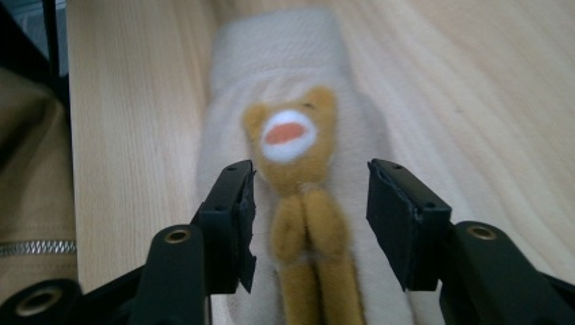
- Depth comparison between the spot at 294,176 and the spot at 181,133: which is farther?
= spot at 181,133
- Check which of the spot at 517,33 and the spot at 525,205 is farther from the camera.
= spot at 517,33
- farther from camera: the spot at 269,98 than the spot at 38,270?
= No.
